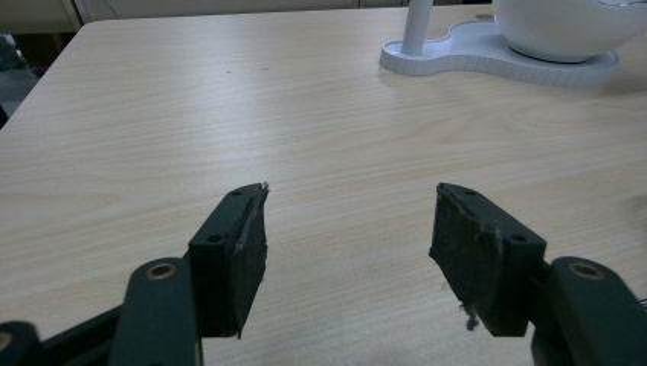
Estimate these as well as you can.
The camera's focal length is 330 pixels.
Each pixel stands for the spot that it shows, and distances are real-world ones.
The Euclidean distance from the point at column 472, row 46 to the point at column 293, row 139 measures 9.2in.
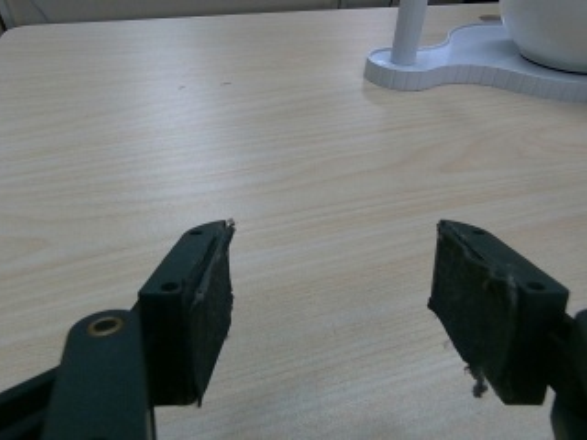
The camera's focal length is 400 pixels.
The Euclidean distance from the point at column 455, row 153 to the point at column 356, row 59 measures 6.5in.
